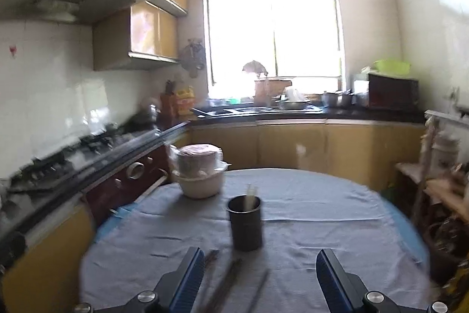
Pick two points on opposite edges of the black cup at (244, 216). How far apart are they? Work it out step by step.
Physical span ≈ 12.5 cm
Edge pixels: (244, 195), (245, 251)
Apparent span = √((245 - 244)² + (251 - 195)²) = 56 px
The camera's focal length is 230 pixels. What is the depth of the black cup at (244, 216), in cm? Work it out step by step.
Depth = focal length × physical span / apparent span = 230 × 12.5 / 56 = 51.3 cm
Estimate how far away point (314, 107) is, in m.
1.526
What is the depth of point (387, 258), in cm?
43.0
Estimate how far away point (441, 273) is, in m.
0.686
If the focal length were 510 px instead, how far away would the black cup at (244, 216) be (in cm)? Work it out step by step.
Depth = focal length × physical span / apparent span = 510 × 12.5 / 56 = 113.8 cm
